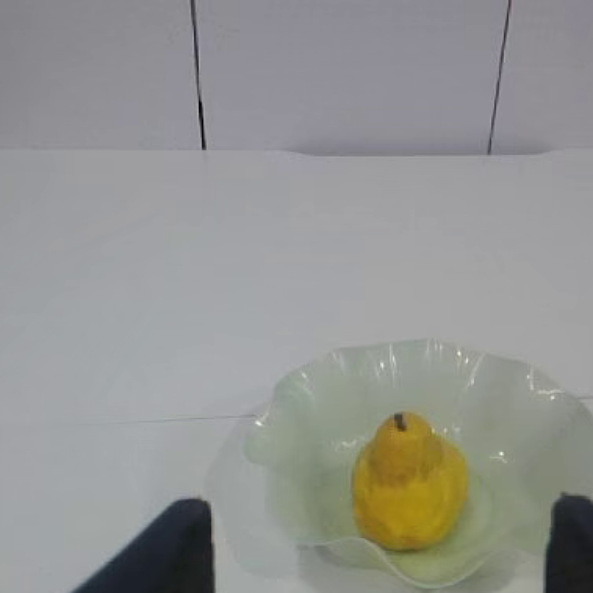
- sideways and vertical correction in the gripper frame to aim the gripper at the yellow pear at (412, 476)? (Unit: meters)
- 0.021 m to the right; 0.143 m down
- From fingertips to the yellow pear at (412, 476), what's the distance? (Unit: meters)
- 0.303 m
